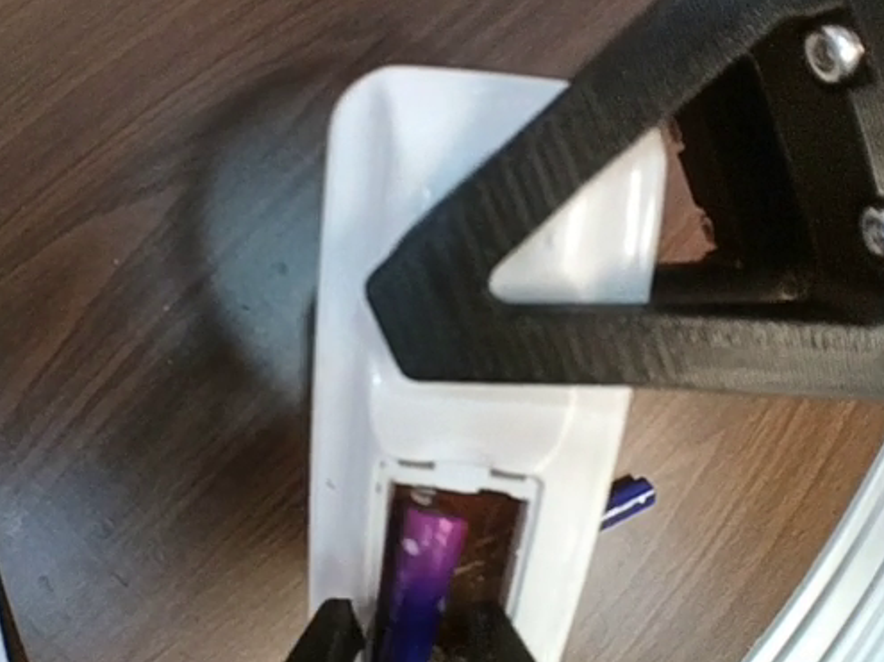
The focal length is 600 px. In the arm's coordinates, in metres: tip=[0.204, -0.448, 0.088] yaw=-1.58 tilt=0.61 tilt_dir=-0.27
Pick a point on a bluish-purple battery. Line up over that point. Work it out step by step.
Bluish-purple battery: pixel (420, 591)
Where the gripper would land: (411, 625)
Offset right in the image ≈ 0.001 m
Offset up in the image ≈ 0.008 m
Image right, in the arm's axes = (cos(yaw), sin(yaw)) = (cos(-1.58), sin(-1.58)) = (-0.009, -1.000)
Image up, in the arm's axes = (-sin(yaw), cos(yaw)) = (1.000, -0.009)
Move = offset right · image right + offset up · image up = 0.001 · (-0.009, -1.000) + 0.008 · (1.000, -0.009) = (0.008, -0.001) m
New position = tip + move = (0.204, -0.448) + (0.008, -0.001) = (0.212, -0.449) m
Distance to move = √(0.008² + (-0.001)²) = 0.008 m
Lined up before the move (within 0.02 m)? 0.008 < 0.02, so yes
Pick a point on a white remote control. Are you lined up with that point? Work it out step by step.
White remote control: pixel (356, 405)
Where the gripper would land: (411, 625)
Offset right in the image ≈ -0.010 m
Offset up in the image ≈ 0.038 m
Image right, in the arm's axes = (cos(yaw), sin(yaw)) = (cos(-1.58), sin(-1.58)) = (-0.009, -1.000)
Image up, in the arm's axes = (-sin(yaw), cos(yaw)) = (1.000, -0.009)
Move = offset right · image right + offset up · image up = -0.010 · (-0.009, -1.000) + 0.038 · (1.000, -0.009) = (0.038, 0.010) m
New position = tip + move = (0.204, -0.448) + (0.038, 0.010) = (0.242, -0.438) m
Distance to move = √(0.038² + 0.010²) = 0.039 m
Lined up (within 0.02 m)? 0.039 ≥ 0.02, so no
